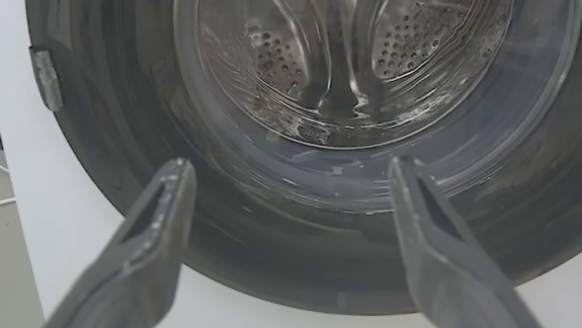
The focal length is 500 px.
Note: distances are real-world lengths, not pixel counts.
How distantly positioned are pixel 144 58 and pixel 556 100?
33.0cm

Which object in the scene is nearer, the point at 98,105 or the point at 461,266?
the point at 461,266

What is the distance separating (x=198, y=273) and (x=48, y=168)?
16.9 cm

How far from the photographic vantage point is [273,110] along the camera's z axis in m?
0.475

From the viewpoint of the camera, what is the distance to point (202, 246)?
0.456 meters

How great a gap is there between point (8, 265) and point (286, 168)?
64.1 cm

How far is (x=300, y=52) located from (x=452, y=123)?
0.516ft

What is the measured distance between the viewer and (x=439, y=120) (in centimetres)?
46.7

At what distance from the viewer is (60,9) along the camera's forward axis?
14.00 inches

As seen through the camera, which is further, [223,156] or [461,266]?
[223,156]

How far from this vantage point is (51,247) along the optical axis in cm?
50.9

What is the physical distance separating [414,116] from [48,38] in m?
0.322

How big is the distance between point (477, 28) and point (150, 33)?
0.904 ft

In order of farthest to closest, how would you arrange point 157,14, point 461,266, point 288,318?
point 288,318
point 157,14
point 461,266

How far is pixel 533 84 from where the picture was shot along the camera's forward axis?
0.402 meters

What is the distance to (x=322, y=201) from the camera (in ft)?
1.525

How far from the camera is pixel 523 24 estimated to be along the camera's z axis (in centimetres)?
39.4

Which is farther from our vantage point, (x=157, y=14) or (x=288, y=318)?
(x=288, y=318)

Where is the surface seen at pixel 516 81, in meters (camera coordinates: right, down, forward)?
(0.194, -0.071, 0.416)

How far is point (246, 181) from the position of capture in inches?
17.93

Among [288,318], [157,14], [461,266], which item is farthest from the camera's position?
[288,318]

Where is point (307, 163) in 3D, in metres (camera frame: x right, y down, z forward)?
(0.017, -0.001, 0.477)

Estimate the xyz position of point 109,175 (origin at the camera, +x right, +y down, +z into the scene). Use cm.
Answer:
(-15.3, 0.9, 42.6)
